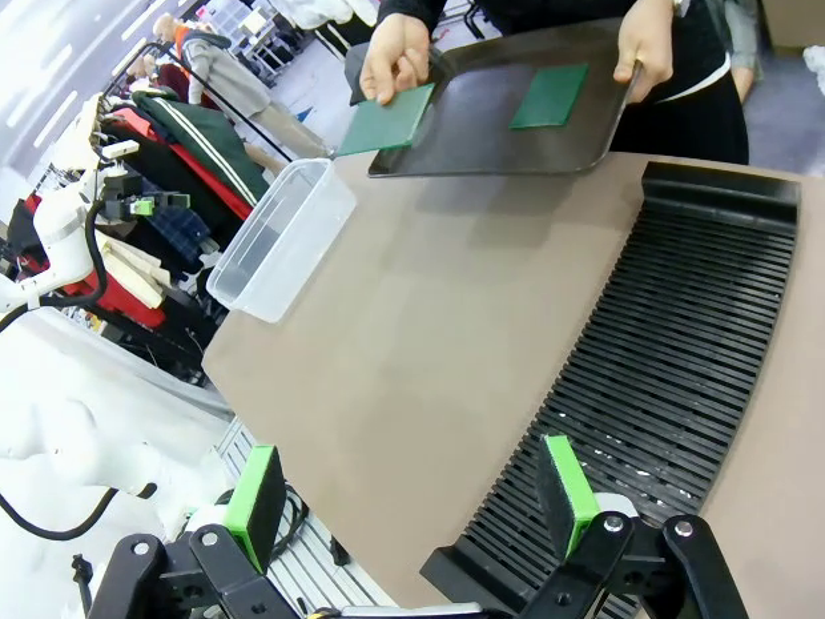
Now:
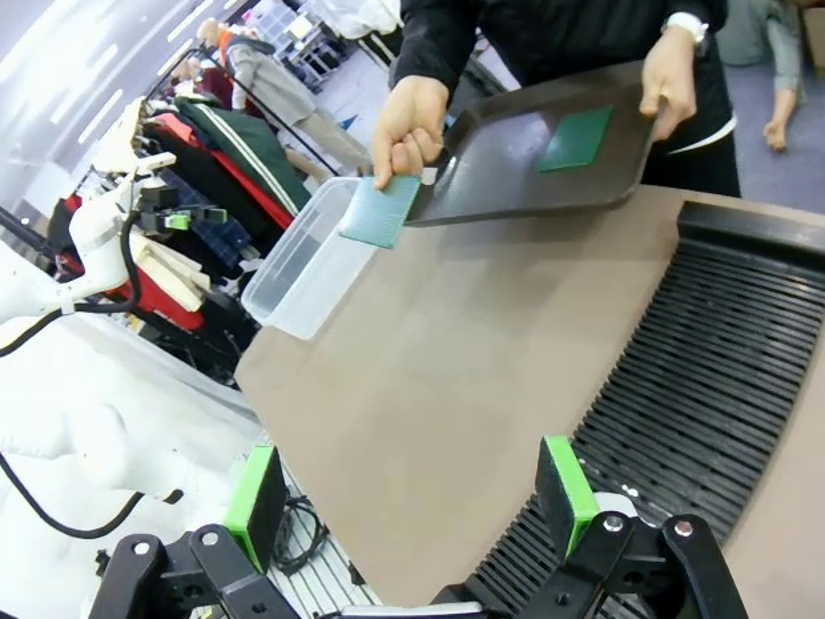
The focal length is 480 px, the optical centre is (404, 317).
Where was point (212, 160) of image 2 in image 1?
[170, 153]
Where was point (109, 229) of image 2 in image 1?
[73, 220]
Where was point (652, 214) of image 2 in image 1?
[619, 175]
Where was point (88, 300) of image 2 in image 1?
[53, 294]
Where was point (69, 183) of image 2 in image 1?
[27, 186]
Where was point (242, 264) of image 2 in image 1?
[202, 257]
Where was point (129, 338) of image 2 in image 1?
[92, 339]
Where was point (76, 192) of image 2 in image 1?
[35, 192]
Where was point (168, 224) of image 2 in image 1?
[133, 210]
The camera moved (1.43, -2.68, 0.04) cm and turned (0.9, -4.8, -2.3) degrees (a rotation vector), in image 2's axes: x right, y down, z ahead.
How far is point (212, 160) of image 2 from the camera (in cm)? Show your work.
In image 1: (170, 153)
Lens distortion: too large to triangulate
Depth ≈ 175.8 cm
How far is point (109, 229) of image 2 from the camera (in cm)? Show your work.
In image 1: (73, 220)
Lens distortion: too large to triangulate
Depth ≈ 78.6 cm
